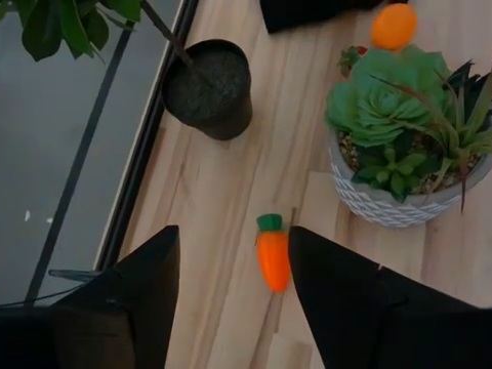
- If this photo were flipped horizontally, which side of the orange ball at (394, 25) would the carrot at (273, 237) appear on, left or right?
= right
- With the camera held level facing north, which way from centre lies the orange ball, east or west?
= east
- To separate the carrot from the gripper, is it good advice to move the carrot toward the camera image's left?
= no
